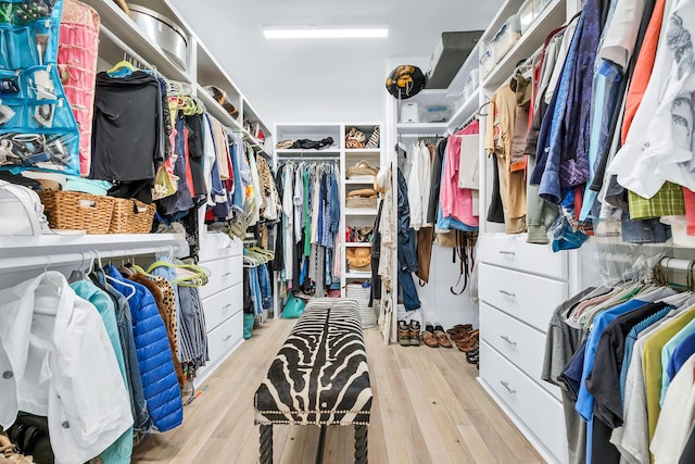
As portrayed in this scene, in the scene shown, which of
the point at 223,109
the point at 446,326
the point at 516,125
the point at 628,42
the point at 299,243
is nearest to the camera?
the point at 628,42

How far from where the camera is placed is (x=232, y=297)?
8.34ft

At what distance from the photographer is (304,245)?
362 cm

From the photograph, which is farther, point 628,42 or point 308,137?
point 308,137

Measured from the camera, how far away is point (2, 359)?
92 centimetres

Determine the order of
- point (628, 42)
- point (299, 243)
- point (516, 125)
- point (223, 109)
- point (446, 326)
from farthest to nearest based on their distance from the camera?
1. point (299, 243)
2. point (446, 326)
3. point (223, 109)
4. point (516, 125)
5. point (628, 42)

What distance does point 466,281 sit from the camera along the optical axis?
2.85m

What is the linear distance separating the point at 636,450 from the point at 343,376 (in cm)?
77

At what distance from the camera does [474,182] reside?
219 cm

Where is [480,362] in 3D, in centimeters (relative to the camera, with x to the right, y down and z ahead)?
(84, 82, 205)

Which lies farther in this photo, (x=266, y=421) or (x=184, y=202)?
(x=184, y=202)

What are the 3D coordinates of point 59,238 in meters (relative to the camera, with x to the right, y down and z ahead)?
(-0.92, 0.02, 1.03)

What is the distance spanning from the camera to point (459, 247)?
267cm

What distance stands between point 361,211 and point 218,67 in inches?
75.6

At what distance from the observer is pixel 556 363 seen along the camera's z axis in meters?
1.02

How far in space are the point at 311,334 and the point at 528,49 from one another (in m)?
1.82

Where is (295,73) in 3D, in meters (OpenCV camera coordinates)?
(-0.58, -1.79, 3.67)

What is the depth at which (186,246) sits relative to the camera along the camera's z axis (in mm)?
1904

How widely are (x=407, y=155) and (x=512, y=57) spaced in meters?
1.33

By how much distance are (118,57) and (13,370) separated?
160cm

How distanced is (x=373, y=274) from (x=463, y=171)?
53.2 inches

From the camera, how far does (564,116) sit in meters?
1.01

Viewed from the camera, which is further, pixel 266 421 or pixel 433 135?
pixel 433 135
